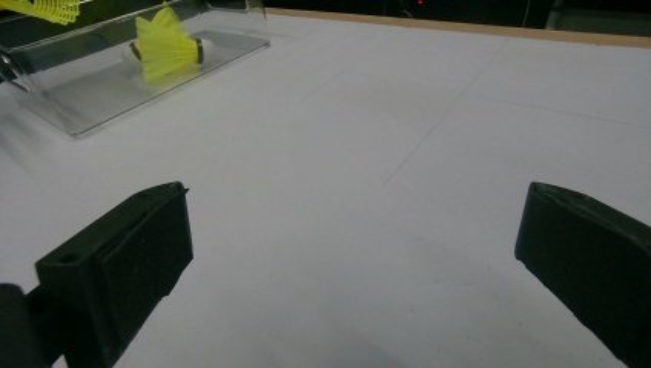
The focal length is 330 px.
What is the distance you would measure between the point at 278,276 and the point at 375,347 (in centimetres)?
5.5

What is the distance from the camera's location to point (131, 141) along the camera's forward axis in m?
0.27

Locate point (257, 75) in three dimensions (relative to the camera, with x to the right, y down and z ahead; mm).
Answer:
(-71, -114, 350)

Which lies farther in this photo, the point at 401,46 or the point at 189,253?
the point at 401,46

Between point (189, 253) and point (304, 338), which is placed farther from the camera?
point (304, 338)

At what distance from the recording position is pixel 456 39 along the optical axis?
0.37 m

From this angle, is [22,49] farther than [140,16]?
No

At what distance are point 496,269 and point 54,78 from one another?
331 millimetres

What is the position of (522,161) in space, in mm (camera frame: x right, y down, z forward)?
(123, -14, 206)

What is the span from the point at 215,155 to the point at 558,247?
21.8 cm

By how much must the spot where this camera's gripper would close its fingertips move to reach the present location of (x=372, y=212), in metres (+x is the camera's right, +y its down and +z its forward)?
(0.018, 0.009, 0.074)

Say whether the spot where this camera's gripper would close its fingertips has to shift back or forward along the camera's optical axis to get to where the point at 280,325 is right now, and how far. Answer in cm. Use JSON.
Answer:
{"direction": "forward", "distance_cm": 3.0}

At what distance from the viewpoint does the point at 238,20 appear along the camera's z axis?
1.223 ft

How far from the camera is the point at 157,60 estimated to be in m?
0.32

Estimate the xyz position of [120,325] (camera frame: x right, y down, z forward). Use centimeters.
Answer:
(-3.8, 2.6, 6.1)

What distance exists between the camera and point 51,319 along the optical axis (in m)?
0.06

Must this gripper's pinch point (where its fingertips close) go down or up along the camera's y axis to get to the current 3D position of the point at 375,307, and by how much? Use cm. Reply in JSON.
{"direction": "down", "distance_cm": 4.7}

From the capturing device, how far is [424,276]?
15.3cm

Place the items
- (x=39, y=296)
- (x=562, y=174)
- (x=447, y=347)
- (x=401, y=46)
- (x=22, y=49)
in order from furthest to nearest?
(x=401, y=46)
(x=22, y=49)
(x=562, y=174)
(x=447, y=347)
(x=39, y=296)

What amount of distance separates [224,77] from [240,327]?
28.5 cm

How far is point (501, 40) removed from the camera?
35.8 centimetres

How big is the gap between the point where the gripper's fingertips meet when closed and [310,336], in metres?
0.06

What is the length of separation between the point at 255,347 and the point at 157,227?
8.7 centimetres

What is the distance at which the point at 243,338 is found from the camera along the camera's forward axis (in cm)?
14.0

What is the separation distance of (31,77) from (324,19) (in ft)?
1.19

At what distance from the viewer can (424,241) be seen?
168 millimetres

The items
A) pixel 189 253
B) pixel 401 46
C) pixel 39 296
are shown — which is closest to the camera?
pixel 39 296
